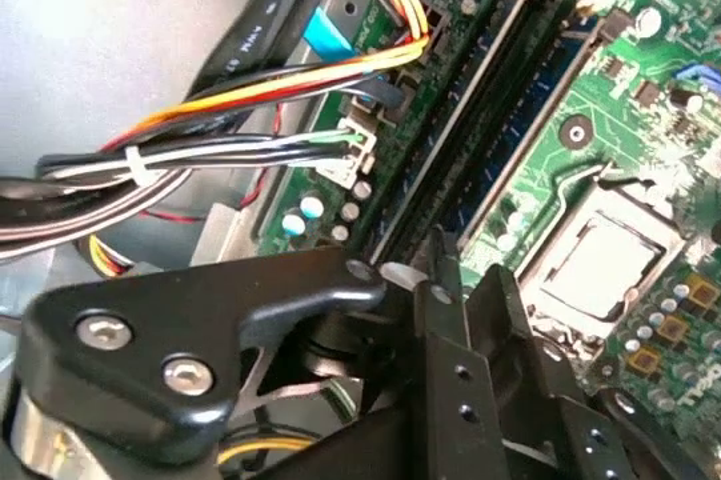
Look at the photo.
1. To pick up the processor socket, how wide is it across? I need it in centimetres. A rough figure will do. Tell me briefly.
6 cm wide.
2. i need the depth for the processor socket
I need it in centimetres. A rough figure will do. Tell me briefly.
Depth: 20 cm.
